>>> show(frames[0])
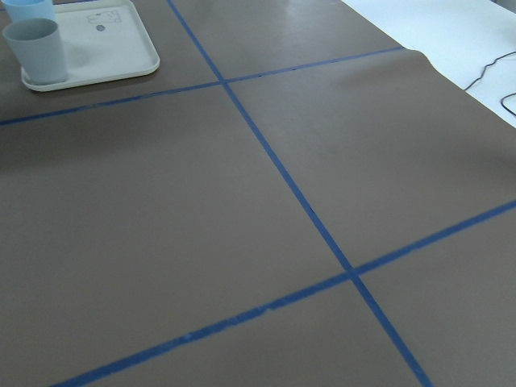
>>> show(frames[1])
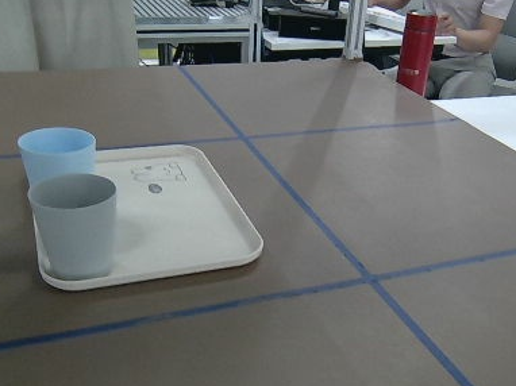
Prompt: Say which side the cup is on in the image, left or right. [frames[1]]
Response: left

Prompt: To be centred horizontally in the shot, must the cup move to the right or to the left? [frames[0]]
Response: right

